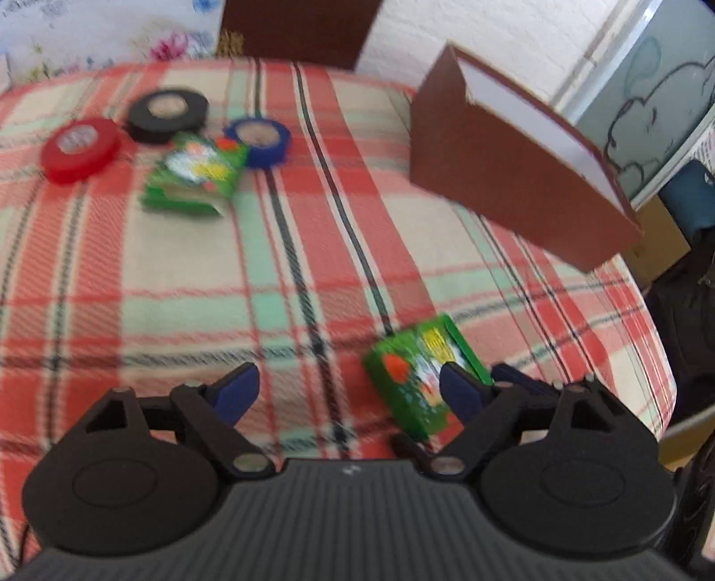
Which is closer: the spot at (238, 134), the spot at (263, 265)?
spot at (263, 265)
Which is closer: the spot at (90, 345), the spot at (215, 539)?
spot at (215, 539)
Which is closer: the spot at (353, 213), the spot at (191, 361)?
spot at (191, 361)
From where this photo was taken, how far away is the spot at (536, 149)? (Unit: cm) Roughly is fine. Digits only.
23
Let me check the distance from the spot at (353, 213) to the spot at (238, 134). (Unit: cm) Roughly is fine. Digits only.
11
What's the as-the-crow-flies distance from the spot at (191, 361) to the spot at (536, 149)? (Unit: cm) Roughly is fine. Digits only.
29
